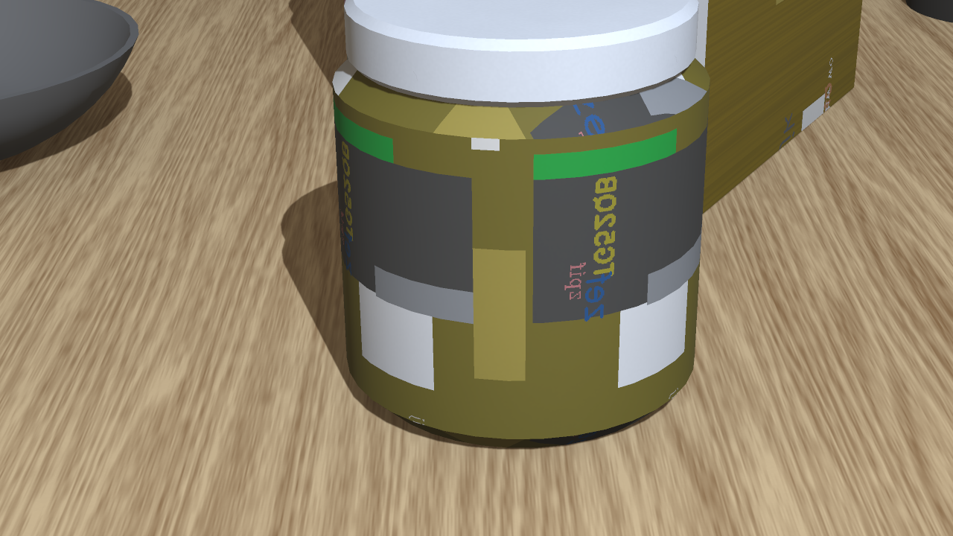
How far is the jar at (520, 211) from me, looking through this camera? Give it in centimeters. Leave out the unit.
33
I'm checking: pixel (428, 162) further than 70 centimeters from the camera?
No.
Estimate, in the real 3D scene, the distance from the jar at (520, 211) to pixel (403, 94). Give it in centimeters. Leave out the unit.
4
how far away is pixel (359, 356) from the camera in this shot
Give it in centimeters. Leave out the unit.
37
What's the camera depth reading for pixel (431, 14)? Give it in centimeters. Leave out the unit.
34
